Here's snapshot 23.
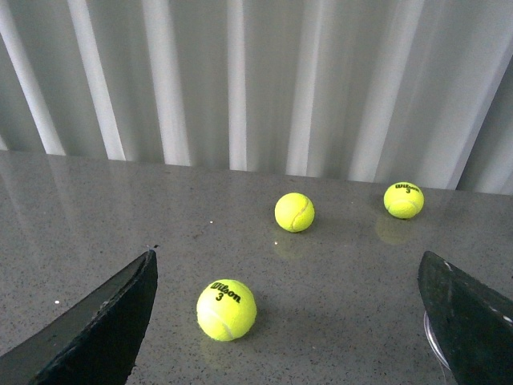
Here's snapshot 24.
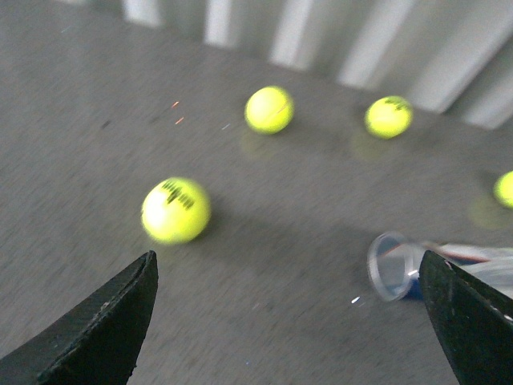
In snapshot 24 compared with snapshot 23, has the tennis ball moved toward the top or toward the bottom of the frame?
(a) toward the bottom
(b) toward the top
b
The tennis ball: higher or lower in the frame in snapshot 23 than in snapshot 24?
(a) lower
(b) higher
a
